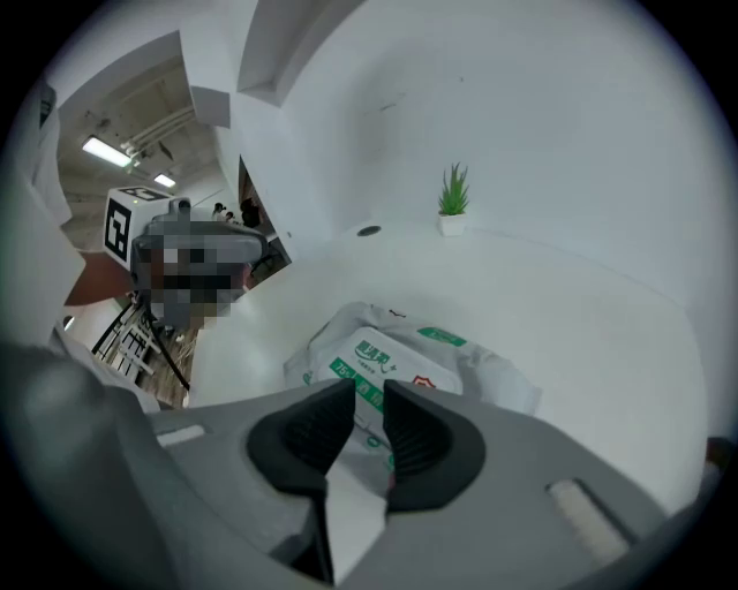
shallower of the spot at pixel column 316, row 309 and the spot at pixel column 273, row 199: the spot at pixel column 316, row 309
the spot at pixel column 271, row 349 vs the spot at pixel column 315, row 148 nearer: the spot at pixel column 271, row 349
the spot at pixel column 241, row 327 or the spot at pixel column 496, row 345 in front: the spot at pixel column 496, row 345
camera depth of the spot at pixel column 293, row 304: 30.0 cm
